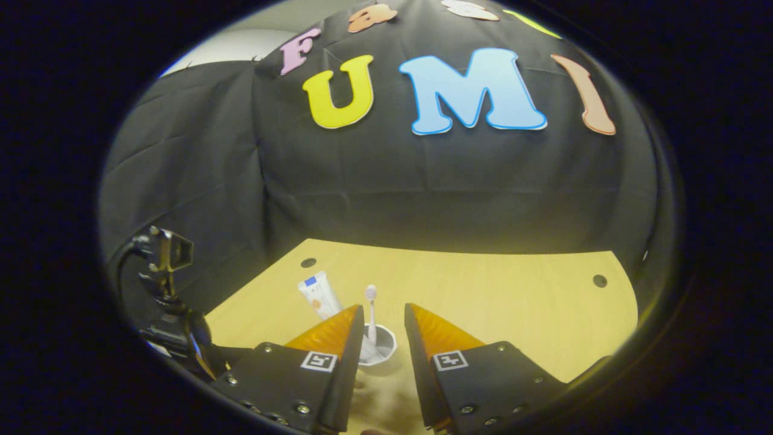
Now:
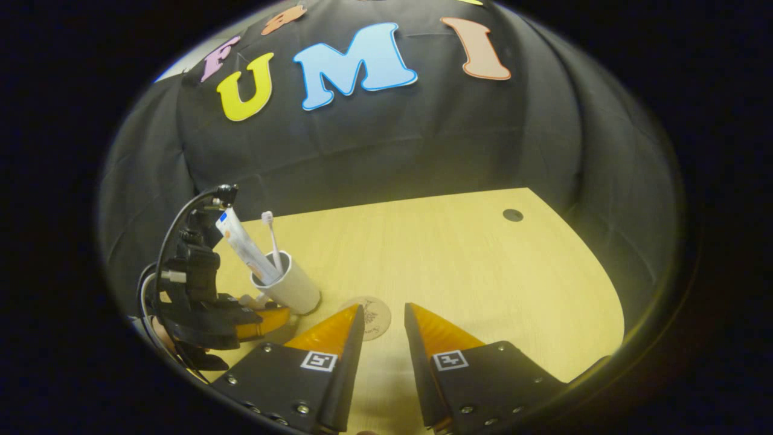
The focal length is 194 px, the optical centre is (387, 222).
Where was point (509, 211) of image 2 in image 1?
[597, 277]
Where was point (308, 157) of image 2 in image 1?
[412, 188]
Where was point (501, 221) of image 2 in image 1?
[590, 286]
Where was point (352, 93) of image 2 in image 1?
[475, 126]
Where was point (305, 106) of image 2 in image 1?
[416, 129]
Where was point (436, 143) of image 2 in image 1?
[552, 199]
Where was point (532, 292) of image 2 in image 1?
out of view
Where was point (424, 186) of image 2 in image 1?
[529, 242]
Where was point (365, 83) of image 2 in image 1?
[490, 118]
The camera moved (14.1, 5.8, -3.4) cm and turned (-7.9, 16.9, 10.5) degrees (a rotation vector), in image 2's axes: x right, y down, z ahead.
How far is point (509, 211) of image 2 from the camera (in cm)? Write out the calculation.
Match in image 1: (597, 277)
Lens distortion: too large to triangulate
Depth ≈ 42.7 cm
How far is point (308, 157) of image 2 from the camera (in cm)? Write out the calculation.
Match in image 1: (412, 188)
Lens distortion: too large to triangulate
Depth ≈ 57.3 cm
